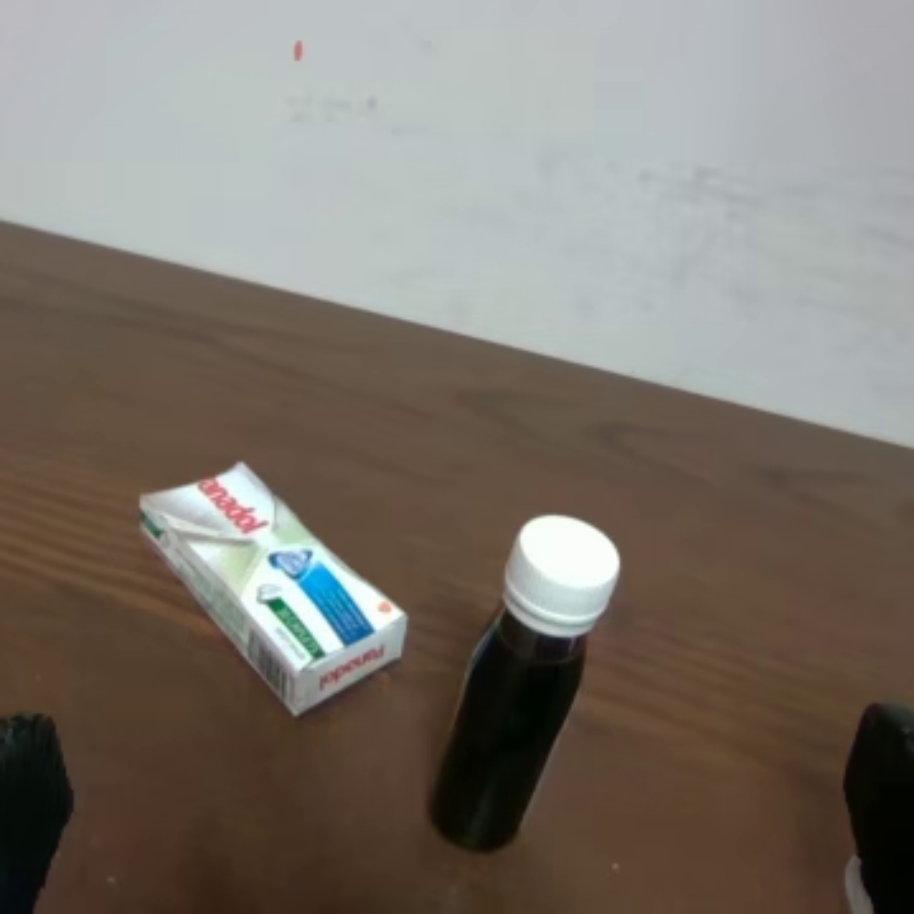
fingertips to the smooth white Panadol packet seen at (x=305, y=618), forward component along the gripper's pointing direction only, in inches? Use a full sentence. Along where the gripper points, the separation between its tips and the smooth white Panadol packet seen at (x=305, y=618) is 6.7 inches.
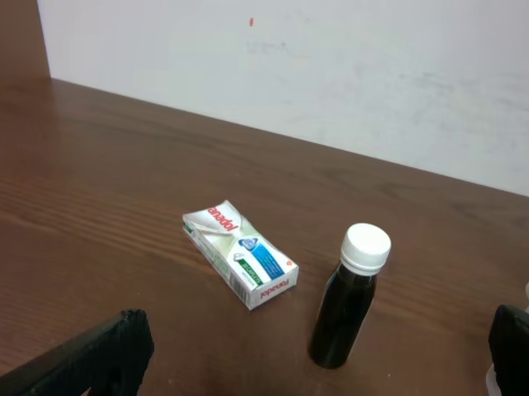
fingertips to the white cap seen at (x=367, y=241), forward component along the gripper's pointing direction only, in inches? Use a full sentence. Along where the gripper points, the separation between its tips and the white cap seen at (x=367, y=241) is 4.6 inches.
